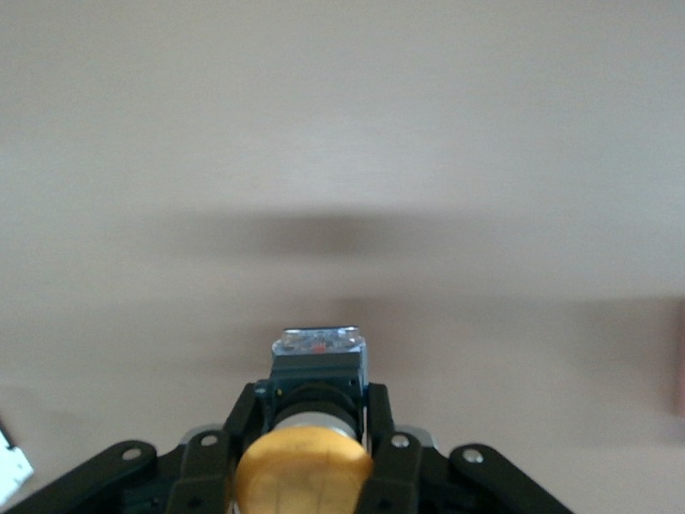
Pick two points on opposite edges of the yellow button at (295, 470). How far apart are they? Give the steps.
Actual size ≈ 3.5 cm
Edge pixels: (237, 470), (370, 470)
Apparent size = 370 − 237 = 133 px
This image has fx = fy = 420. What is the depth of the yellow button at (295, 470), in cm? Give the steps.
Distance = focal length × actual size / apparent size = 420 × 3.5 / 133 = 11.1 cm
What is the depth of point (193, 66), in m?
0.26
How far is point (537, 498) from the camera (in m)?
0.09
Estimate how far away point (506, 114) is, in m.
0.26
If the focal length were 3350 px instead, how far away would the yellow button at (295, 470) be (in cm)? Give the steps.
Distance = focal length × actual size / apparent size = 3350 × 3.5 / 133 = 88.2 cm
